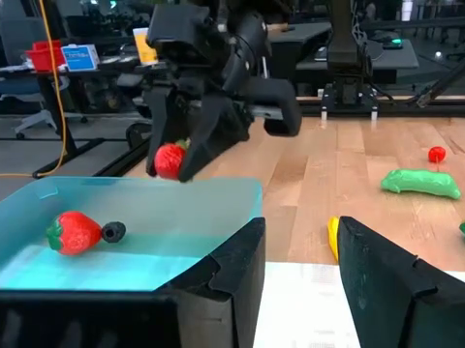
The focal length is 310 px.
Is the strawberry more than 1 cm in width? (Y/N) Answer: Y.
